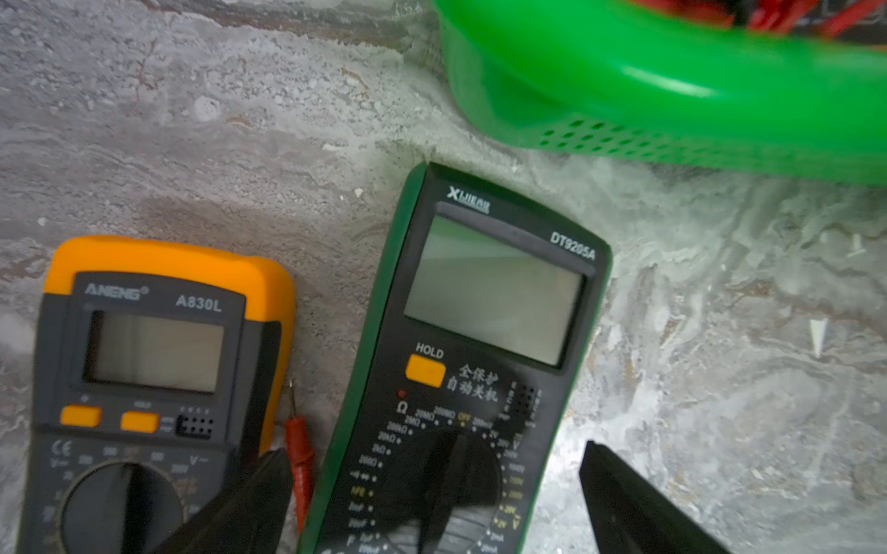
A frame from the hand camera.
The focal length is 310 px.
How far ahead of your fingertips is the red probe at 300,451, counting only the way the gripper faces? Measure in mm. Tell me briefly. Approx. 19 mm.
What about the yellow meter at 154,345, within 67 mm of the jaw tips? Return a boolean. false
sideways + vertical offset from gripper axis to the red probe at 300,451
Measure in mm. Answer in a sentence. Move the gripper 53 mm to the left and 23 mm down.
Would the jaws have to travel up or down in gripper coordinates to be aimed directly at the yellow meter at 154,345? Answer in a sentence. Move up.
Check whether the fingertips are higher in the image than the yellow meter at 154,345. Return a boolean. False.
